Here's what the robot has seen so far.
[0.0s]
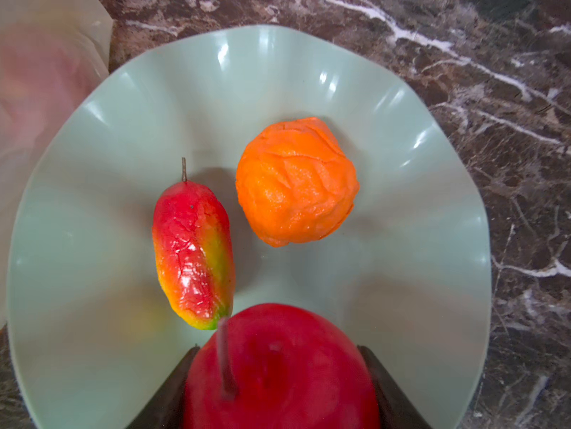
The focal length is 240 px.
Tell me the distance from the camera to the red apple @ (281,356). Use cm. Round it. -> Approximately 7 cm.
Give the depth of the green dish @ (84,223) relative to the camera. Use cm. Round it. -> I'd estimate 12 cm.
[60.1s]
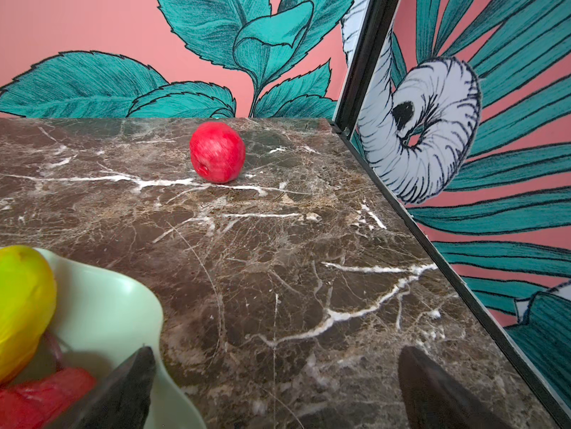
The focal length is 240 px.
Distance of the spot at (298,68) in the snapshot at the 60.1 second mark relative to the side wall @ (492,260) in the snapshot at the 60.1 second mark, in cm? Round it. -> My estimate is 37 cm.
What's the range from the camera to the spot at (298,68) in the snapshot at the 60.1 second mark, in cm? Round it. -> It's roughly 40 cm from the lens.
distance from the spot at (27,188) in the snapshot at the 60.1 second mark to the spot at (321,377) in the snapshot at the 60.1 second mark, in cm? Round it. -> My estimate is 32 cm.
